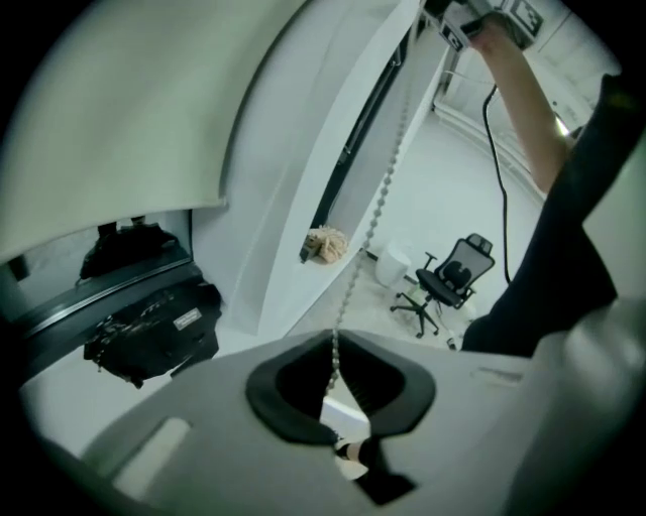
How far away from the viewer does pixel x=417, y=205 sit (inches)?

It's 78.0in away.

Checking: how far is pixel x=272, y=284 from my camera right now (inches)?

I'd estimate 12.7in.

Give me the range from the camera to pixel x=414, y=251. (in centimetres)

Close to 219.8cm.

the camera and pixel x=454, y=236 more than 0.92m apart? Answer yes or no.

Yes.

